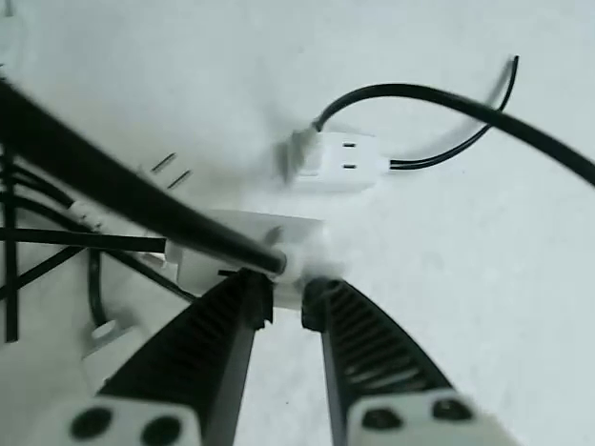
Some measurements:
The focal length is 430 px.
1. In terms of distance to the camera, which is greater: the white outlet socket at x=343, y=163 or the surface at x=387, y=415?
Probably the white outlet socket at x=343, y=163.
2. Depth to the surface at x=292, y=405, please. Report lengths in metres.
It's about 0.226 meters away.
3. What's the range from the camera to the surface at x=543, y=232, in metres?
Its depth is about 0.261 meters.
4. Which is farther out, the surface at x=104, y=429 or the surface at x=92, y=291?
The surface at x=92, y=291 is further away.
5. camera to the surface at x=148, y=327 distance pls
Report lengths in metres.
0.224 meters or so.
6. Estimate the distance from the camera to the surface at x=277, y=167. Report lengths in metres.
The depth is 0.248 meters.
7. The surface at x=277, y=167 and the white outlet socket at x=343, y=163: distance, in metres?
Somewhere around 0.040 meters.
